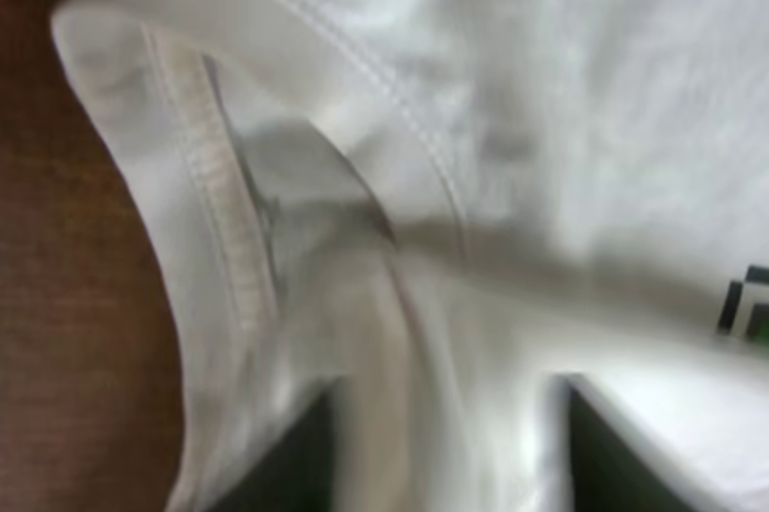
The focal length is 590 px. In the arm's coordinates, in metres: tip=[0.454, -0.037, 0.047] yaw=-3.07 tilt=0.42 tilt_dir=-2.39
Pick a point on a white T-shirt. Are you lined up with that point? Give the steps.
White T-shirt: at (547, 126)
Going straight down, the gripper lands at: (388, 304)
Offset right in the picture ~ 0.043 m
Offset up in the picture ~ 0.041 m
Picture right, in the arm's axes = (cos(yaw), sin(yaw)) = (cos(-3.07), sin(-3.07)) = (-0.997, -0.072)
Picture up, in the arm's axes = (-sin(yaw), cos(yaw)) = (0.072, -0.997)
Move = offset right * picture right + offset up * picture up = 0.043 * (-0.997, -0.072) + 0.041 * (0.072, -0.997) = (-0.040, -0.044) m
Goal = tip + move = (0.454, -0.037) + (-0.040, -0.044) = (0.414, -0.081) m
Length of the move = sqrt((-0.040)**2 + (-0.044)**2) = 0.059 m
Lined up (within 0.02 m)? 0.059 >= 0.02, so no
